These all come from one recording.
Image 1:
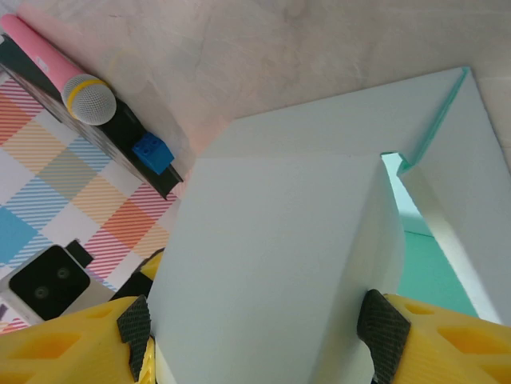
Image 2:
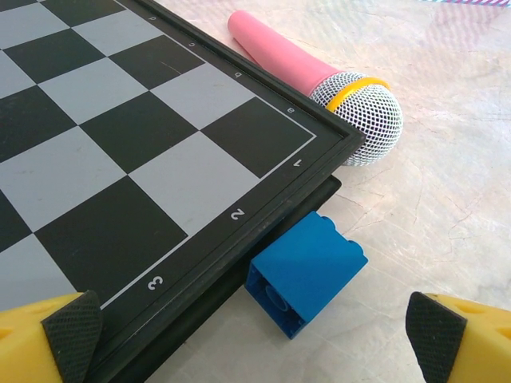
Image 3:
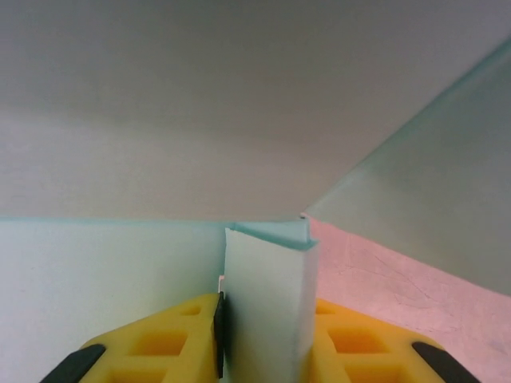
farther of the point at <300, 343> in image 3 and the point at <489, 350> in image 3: point at <489, 350> in image 3
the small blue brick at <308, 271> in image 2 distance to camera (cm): 12.3
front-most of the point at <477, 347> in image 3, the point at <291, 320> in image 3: point at <291, 320> in image 3
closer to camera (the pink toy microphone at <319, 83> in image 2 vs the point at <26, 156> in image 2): point at <26, 156> in image 2
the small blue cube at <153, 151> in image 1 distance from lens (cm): 39.5
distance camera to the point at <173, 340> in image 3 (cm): 7.0
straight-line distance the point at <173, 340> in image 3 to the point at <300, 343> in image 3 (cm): 2.8
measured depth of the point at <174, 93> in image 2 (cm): 16.4
